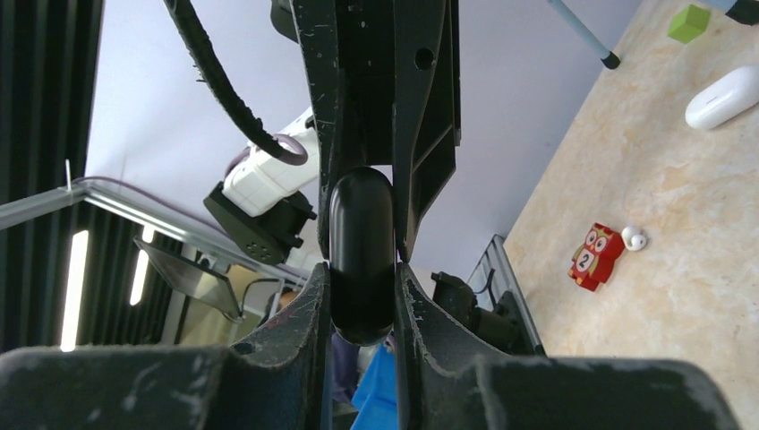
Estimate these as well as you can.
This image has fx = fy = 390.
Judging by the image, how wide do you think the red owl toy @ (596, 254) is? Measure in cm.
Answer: 4.5 cm.
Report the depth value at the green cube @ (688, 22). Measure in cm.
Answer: 42.7 cm.
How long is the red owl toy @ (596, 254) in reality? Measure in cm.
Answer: 7.0 cm.
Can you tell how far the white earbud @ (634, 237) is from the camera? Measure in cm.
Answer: 38.5 cm.
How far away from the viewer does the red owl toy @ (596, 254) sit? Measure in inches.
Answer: 16.6 in.
